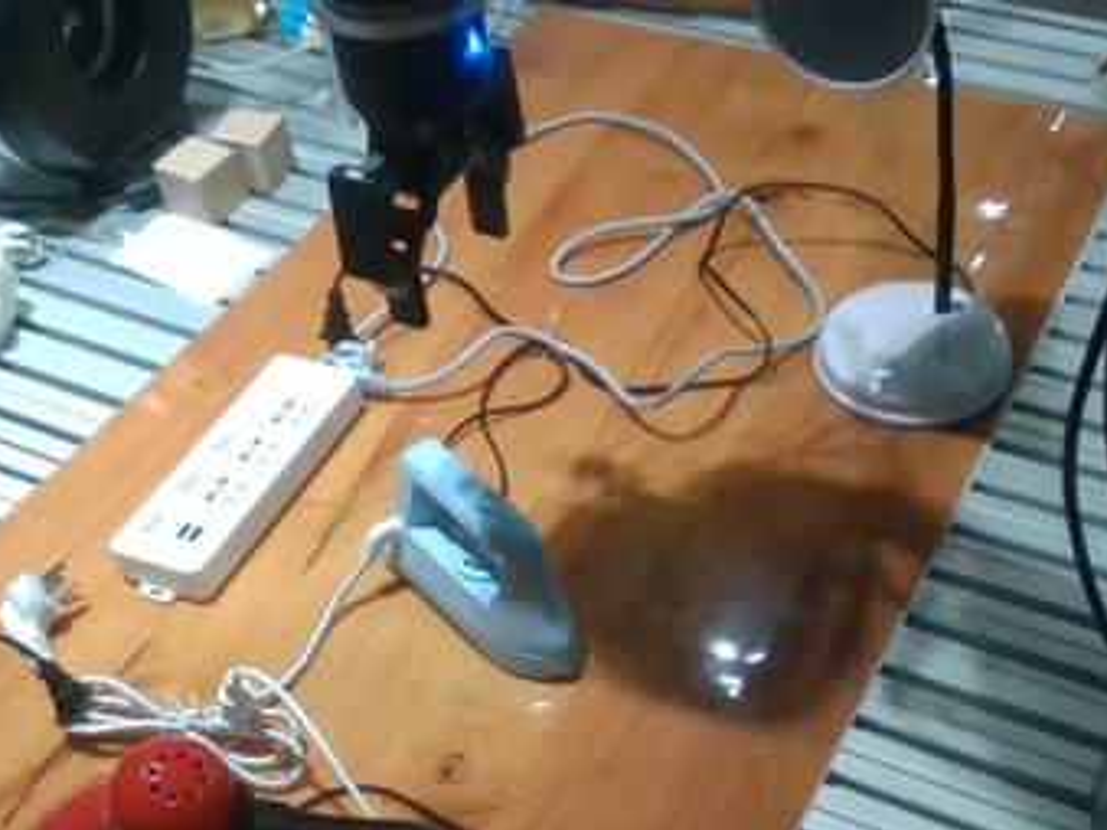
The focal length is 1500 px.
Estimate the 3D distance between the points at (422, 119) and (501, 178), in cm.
11.4
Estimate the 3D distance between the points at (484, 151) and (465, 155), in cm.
1.2
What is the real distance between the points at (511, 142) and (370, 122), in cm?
11.8
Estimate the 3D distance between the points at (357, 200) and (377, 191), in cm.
1.2
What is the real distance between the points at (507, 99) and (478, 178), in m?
0.048
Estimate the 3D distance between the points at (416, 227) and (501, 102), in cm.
10.2
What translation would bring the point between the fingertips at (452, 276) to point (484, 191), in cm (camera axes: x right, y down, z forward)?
1.8, -4.9, 0.5
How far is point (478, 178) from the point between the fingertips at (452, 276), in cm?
5.7
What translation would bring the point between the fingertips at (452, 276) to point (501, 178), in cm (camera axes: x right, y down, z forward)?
2.8, -5.4, -0.2
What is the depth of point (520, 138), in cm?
83.5
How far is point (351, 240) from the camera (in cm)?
75.3
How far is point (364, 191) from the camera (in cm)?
72.3
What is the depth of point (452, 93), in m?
0.722
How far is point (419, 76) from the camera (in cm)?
70.9
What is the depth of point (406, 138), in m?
0.738
